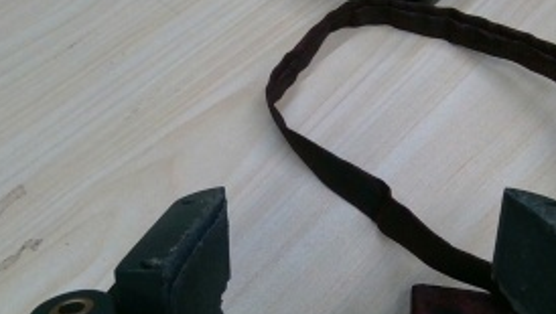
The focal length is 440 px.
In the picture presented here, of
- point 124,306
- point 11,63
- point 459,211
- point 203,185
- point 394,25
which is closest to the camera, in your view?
point 124,306

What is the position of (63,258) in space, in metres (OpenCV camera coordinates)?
(-0.079, 0.038, 0.169)

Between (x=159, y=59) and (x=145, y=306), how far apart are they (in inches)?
6.50

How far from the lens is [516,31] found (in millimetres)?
181

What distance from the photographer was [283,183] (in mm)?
170

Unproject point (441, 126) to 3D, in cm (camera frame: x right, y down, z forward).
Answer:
(6.5, -1.2, 17.2)

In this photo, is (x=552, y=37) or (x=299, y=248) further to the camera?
(x=552, y=37)

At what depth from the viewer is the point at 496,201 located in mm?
152

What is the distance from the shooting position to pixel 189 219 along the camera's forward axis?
8.5 centimetres

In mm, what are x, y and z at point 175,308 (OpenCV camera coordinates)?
(-16, 24, 69)

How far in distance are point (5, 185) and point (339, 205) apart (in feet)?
0.451

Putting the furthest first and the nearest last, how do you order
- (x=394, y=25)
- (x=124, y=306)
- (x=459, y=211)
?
(x=394, y=25), (x=459, y=211), (x=124, y=306)

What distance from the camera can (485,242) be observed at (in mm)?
145

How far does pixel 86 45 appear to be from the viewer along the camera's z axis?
0.747ft

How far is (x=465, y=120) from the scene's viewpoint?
17.1 centimetres

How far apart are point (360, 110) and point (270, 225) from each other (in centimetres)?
6.1

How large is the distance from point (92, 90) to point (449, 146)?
0.521ft

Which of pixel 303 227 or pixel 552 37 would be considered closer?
pixel 303 227

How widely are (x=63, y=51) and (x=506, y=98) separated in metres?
0.205

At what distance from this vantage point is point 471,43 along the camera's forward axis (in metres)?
0.187

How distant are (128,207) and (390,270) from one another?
10.2cm

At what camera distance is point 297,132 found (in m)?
0.181

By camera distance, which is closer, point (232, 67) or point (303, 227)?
point (303, 227)
